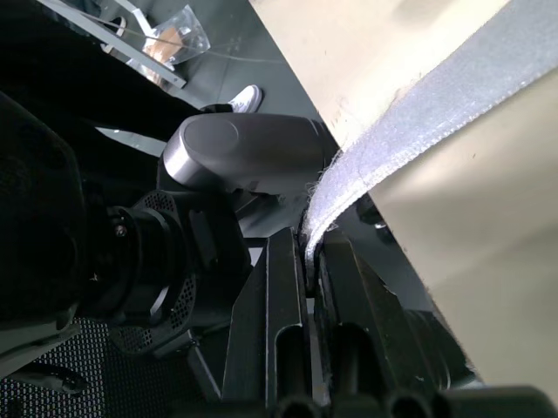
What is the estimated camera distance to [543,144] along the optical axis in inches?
3.83

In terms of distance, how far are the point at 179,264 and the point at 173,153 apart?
160 mm

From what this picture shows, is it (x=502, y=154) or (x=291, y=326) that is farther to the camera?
(x=502, y=154)

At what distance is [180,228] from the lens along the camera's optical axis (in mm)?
204

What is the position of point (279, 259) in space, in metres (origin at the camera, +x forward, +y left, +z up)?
(0.079, 0.000, -0.011)

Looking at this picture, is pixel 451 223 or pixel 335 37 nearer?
pixel 451 223

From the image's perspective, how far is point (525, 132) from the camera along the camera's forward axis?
0.329ft

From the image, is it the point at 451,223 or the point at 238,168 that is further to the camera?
the point at 238,168

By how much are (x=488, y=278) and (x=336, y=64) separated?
10.2cm

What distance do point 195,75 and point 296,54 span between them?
1.197m

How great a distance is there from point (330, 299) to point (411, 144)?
4.5 centimetres

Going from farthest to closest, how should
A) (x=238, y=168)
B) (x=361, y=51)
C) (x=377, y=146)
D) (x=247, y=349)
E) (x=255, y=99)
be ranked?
(x=255, y=99) > (x=238, y=168) > (x=361, y=51) > (x=377, y=146) > (x=247, y=349)

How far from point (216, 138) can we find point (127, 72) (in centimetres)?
63.7

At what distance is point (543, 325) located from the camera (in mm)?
88

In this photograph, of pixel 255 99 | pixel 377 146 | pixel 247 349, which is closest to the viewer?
pixel 247 349

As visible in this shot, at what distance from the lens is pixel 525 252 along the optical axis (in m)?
0.094

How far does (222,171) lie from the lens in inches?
12.31

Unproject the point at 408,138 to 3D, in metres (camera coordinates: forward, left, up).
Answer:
(0.084, -0.032, 0.018)

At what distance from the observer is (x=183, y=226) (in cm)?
20.5

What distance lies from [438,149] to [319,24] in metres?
0.086

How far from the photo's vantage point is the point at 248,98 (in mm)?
1007

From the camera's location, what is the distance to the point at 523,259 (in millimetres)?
94

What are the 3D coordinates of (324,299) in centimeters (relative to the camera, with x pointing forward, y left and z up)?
(7.0, -0.9, -1.8)
